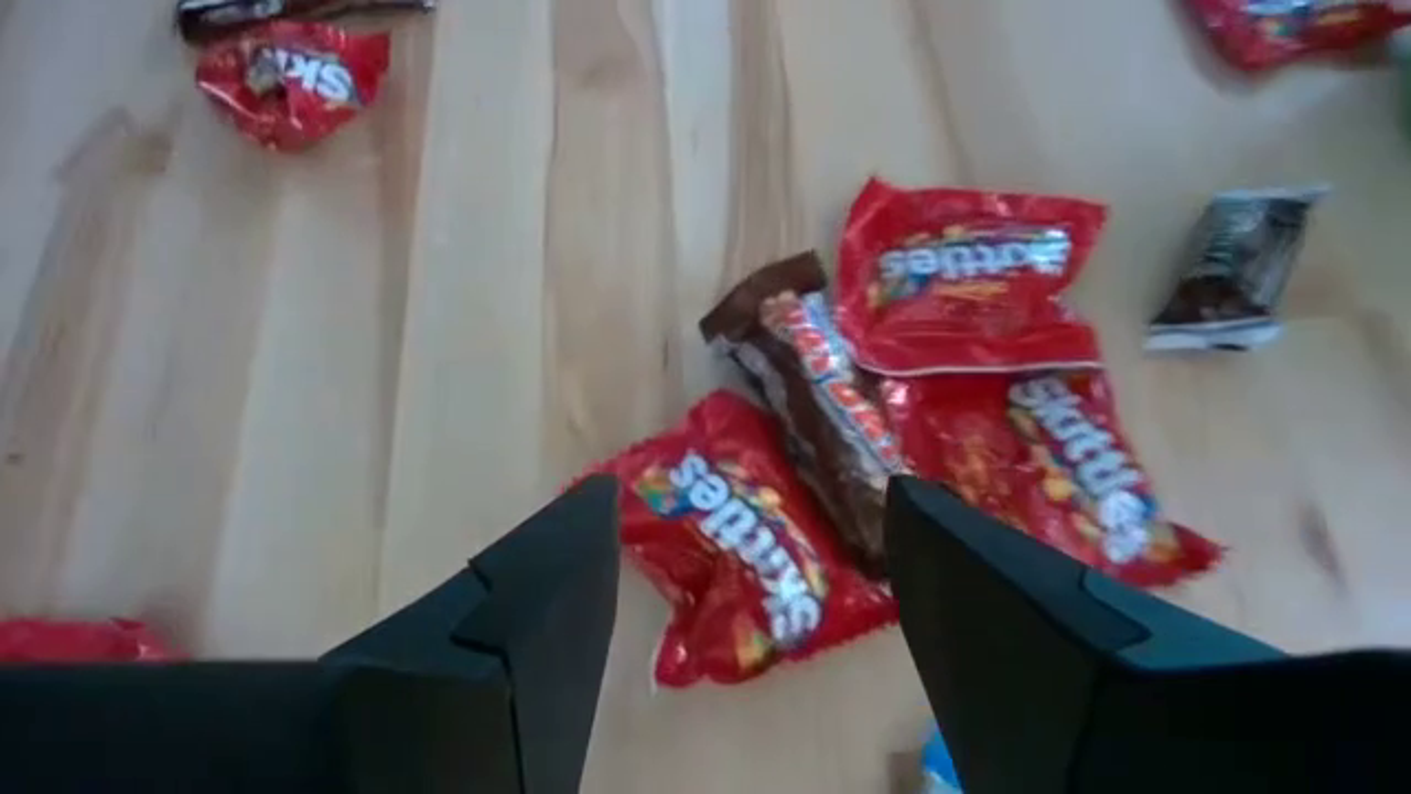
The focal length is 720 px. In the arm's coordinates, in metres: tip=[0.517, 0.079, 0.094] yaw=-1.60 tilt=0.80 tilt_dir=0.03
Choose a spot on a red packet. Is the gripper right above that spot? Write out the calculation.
Red packet: at (739, 561)
Spot straight below the gripper: (764, 594)
Gap right in the image ~ -0.006 m
Gap up in the image ~ 0.008 m
Image right, in the arm's axes = (cos(yaw), sin(yaw)) = (cos(-1.60), sin(-1.60)) = (-0.029, -1.000)
Image up, in the arm's axes = (-sin(yaw), cos(yaw)) = (1.000, -0.029)
Move = gap right * image right + gap up * image up = -0.006 * (-0.029, -1.000) + 0.008 * (1.000, -0.029) = (0.008, 0.006) m
Goal = tip + move = (0.517, 0.079) + (0.008, 0.006) = (0.525, 0.085) m
Length of the move = sqrt(0.008**2 + 0.006**2) = 0.010 m
Lined up (within 0.02 m)? 0.010 < 0.02, so yes
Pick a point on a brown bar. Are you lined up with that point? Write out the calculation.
Brown bar: at (821, 409)
Spot straight below the gripper: (764, 594)
Gap right in the image ~ 0.016 m
Gap up in the image ~ 0.046 m
Image right, in the arm's axes = (cos(yaw), sin(yaw)) = (cos(-1.60), sin(-1.60)) = (-0.029, -1.000)
Image up, in the arm's axes = (-sin(yaw), cos(yaw)) = (1.000, -0.029)
Move = gap right * image right + gap up * image up = 0.016 * (-0.029, -1.000) + 0.046 * (1.000, -0.029) = (0.046, -0.017) m
Goal = tip + move = (0.517, 0.079) + (0.046, -0.017) = (0.563, 0.062) m
Length of the move = sqrt(0.046**2 + (-0.017)**2) = 0.049 m
Lined up (within 0.02 m)? 0.049 >= 0.02, so no
